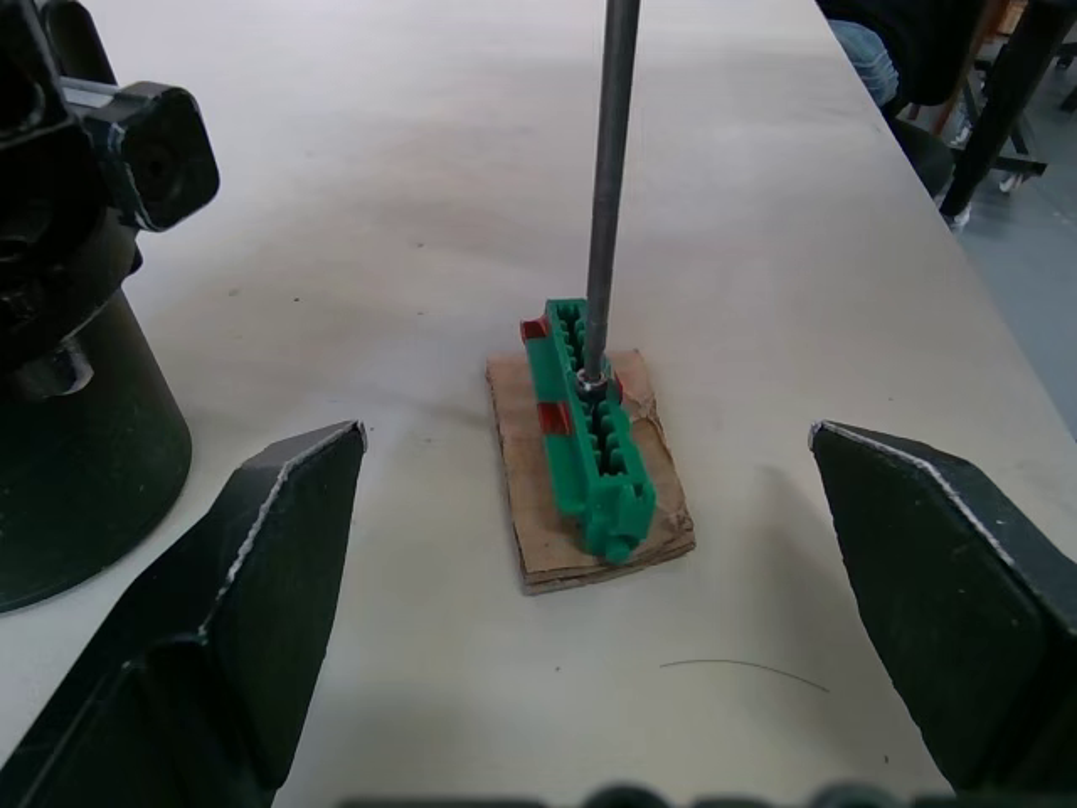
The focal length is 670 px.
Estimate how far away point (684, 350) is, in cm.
13.6
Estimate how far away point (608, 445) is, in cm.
10.0
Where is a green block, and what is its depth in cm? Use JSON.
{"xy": [603, 489], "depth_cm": 9.3}
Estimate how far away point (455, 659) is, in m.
0.09
